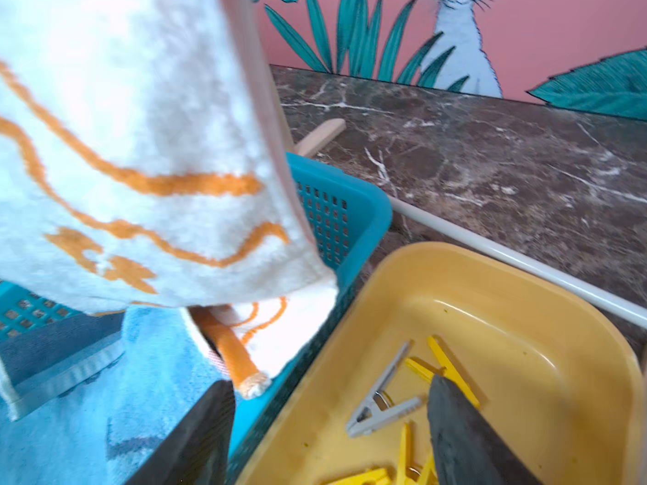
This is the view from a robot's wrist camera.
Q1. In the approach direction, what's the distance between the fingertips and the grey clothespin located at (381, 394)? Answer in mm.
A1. 97 mm

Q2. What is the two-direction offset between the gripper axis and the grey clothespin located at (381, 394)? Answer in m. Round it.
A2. Right 0.04 m; down 0.14 m

